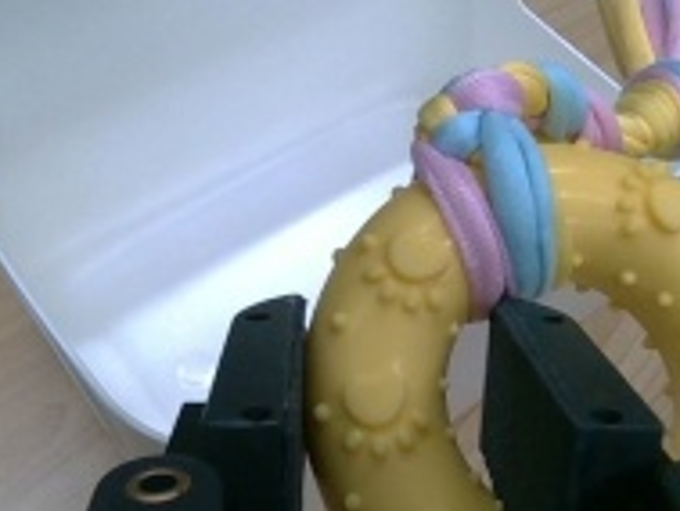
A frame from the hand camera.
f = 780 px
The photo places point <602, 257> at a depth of 89 millimeters.
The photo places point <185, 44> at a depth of 321 millimeters.
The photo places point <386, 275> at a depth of 84 millimeters.
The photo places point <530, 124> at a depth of 98 millimeters.
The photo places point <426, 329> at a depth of 84 millimeters.
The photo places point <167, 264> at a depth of 364 millimeters.
